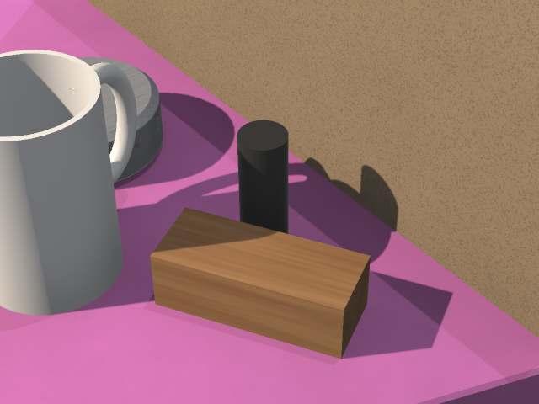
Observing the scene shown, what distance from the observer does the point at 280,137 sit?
50.5 cm

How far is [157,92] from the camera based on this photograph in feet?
1.932

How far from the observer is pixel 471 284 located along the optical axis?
1.688 feet

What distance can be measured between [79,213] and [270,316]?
9.7 centimetres

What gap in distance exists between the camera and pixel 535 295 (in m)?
0.479

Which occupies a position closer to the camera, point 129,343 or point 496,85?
point 496,85

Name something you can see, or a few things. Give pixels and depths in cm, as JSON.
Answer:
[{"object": "block", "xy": [261, 281], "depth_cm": 47.5}, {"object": "cylinder", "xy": [264, 174], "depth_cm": 50.6}]

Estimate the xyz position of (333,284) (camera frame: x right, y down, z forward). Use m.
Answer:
(0.028, 0.037, 0.473)

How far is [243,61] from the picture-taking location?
59.9cm

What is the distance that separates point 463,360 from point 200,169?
0.615 ft

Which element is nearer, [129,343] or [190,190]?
[129,343]

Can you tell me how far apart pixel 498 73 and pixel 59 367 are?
230 millimetres

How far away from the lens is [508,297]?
1.626 ft

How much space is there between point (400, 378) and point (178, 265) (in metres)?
0.111

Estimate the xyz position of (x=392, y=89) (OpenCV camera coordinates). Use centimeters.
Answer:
(5.8, -5.3, 50.1)

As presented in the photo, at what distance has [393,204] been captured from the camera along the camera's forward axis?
1.767 ft

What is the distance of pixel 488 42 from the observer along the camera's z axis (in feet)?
1.433

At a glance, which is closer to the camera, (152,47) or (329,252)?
(329,252)
